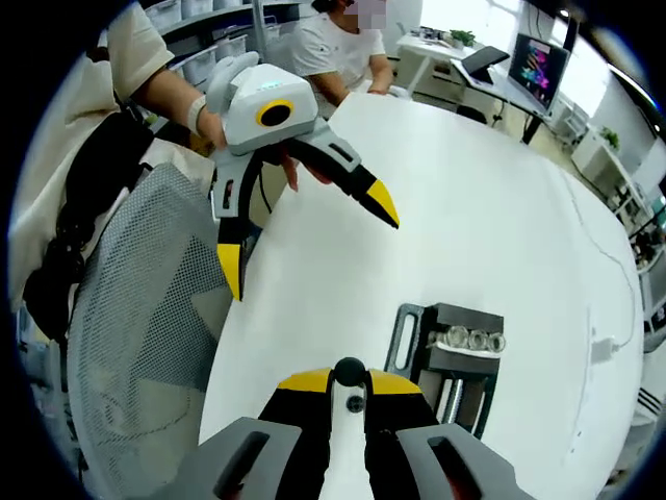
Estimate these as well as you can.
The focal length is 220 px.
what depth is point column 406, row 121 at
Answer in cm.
37.7 cm.

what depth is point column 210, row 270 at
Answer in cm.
24.0 cm.

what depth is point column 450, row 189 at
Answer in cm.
29.8 cm.

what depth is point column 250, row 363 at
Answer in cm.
20.4 cm.

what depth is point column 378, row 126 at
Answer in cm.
36.4 cm.

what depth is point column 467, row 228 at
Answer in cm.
26.9 cm.

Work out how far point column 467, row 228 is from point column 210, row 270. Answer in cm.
34.3 cm.

